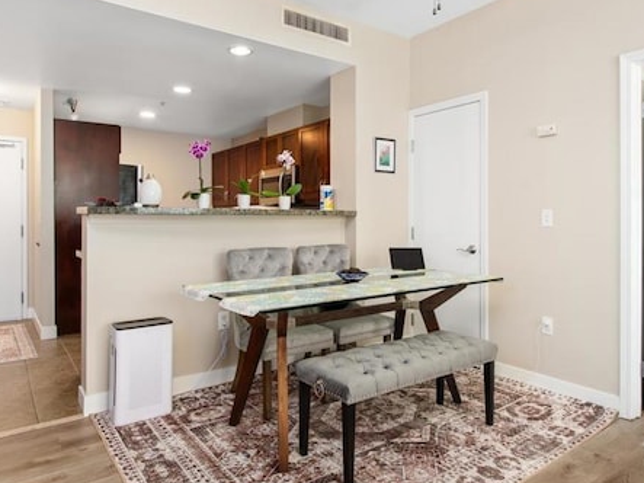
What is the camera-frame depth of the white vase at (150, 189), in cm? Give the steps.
Edges: (150, 176), (150, 206)
Physical size across the line of sight ≈ 20.1 cm
Size in the image = 206 - 176 = 30 px
Focal length ≈ 470 px
Distance = focal length * physical size / size in the image = 470 * 20.1 / 30 = 314.9 cm
